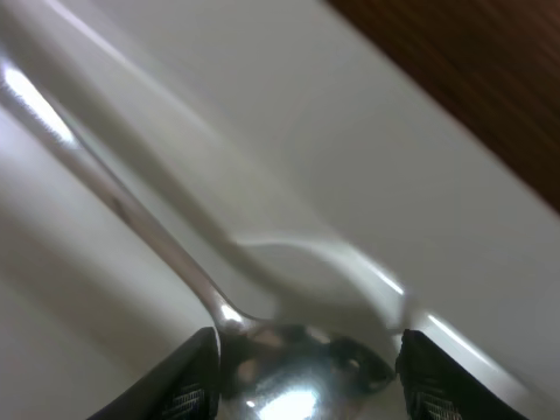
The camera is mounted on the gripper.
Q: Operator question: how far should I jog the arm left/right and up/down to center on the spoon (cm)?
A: 0.3 cm left, then 0.9 cm down
